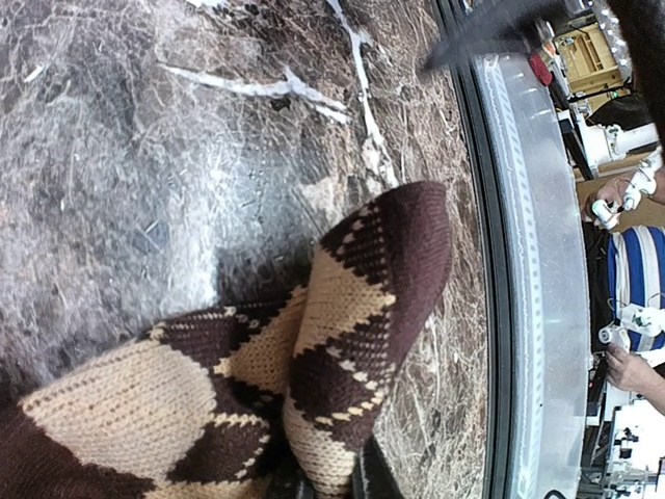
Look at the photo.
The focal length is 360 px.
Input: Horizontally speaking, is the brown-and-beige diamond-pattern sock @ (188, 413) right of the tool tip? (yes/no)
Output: no
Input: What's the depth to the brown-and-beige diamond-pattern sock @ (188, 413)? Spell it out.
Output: seven centimetres
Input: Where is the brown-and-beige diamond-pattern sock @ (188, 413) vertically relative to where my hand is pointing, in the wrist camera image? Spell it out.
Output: three centimetres up
